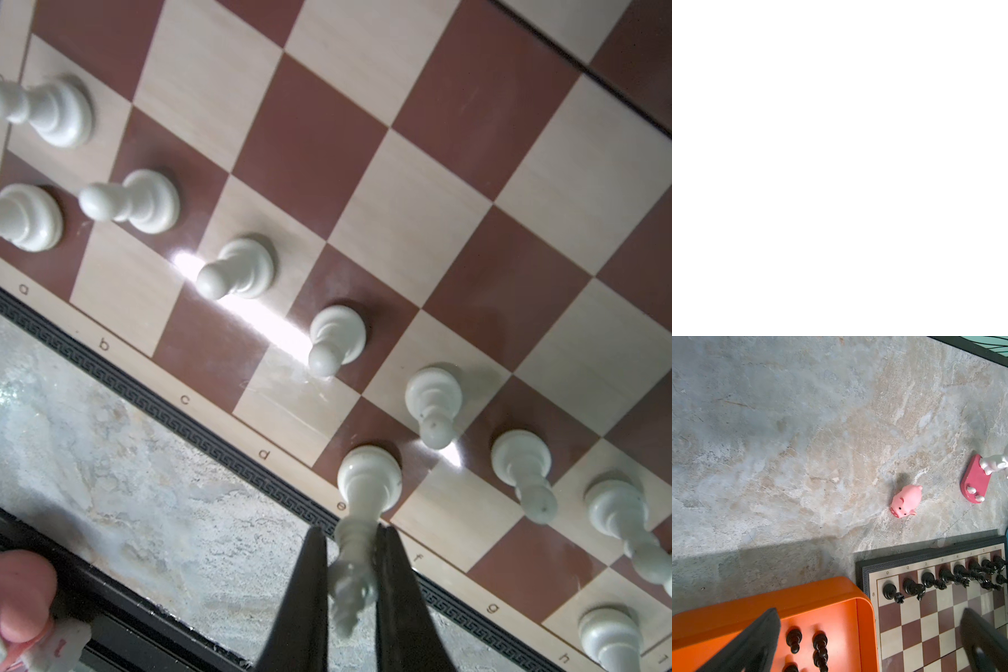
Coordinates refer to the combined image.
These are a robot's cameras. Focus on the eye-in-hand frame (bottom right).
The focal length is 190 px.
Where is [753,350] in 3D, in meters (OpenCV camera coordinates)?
(-0.088, -0.150, 0.219)

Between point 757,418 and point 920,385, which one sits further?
point 920,385

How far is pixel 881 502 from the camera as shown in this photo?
0.250 metres

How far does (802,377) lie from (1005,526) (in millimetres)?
411

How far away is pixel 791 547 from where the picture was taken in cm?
21.8

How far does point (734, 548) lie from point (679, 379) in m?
0.154

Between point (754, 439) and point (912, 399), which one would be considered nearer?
point (754, 439)

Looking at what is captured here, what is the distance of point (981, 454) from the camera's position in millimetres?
309

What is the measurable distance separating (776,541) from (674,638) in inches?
3.75

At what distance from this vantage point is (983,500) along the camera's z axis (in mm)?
278

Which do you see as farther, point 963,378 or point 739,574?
point 963,378

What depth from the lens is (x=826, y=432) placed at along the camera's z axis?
0.772 feet

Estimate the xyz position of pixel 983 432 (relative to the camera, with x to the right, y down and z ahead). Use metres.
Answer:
(0.263, -0.123, 0.313)

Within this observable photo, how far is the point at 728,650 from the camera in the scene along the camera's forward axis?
0.073 meters

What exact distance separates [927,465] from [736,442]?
24.5cm

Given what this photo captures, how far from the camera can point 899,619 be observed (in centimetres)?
23.1

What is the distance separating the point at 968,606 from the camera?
26.4 centimetres
